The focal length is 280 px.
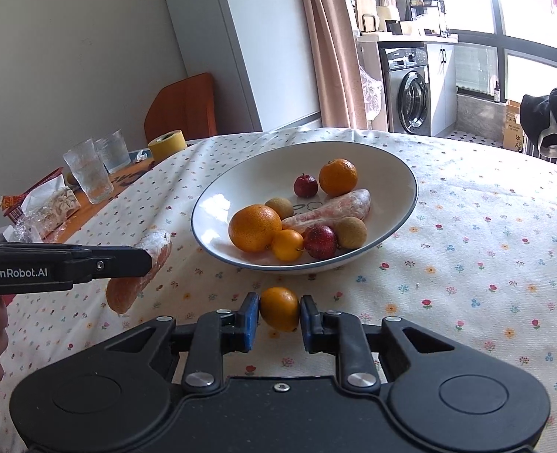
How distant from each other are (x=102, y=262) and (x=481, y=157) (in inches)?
17.03

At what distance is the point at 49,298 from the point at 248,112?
3.062 feet

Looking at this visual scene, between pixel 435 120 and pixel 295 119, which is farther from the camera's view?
pixel 435 120

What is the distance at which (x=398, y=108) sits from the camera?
1475mm

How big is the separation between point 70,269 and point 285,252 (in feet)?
0.486

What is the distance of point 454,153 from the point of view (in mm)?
322

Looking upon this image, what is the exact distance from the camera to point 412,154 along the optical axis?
34.0 centimetres

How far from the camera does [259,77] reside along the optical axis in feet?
3.036

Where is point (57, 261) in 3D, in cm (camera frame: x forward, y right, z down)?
(9.8, -10.4, 1.6)

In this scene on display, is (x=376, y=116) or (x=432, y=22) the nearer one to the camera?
(x=376, y=116)

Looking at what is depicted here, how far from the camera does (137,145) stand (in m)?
1.226

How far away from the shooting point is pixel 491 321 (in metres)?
0.134

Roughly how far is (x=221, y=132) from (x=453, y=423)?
4.253ft

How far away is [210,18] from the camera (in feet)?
2.734

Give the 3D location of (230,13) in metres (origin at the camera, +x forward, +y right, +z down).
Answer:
(0.751, -0.170, -0.752)

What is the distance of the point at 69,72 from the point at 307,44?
3.598 feet

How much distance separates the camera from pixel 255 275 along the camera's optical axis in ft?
0.732

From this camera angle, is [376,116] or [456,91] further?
[456,91]

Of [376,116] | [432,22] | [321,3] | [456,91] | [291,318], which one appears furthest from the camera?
[456,91]

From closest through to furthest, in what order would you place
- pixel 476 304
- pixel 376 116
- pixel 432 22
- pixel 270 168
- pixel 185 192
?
pixel 476 304 < pixel 270 168 < pixel 185 192 < pixel 376 116 < pixel 432 22

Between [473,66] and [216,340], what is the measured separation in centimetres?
290.8

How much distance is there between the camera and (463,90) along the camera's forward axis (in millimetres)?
1956

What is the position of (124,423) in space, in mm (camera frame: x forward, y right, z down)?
(37, -30, 38)
